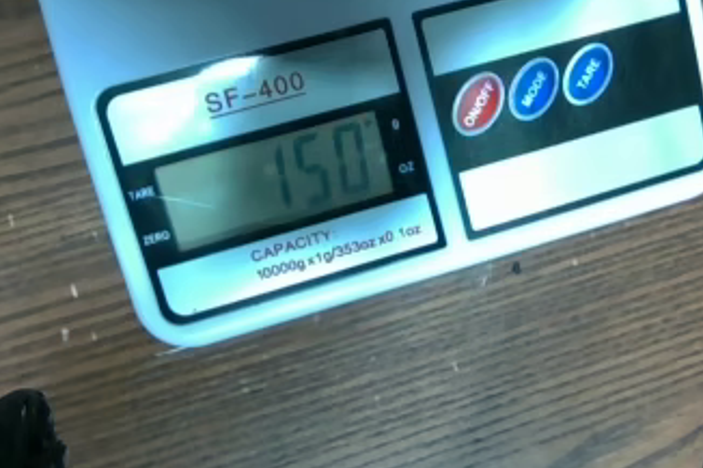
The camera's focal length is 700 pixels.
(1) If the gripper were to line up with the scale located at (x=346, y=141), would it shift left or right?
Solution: Left.
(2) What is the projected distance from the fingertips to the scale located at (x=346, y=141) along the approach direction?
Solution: 81 millimetres.
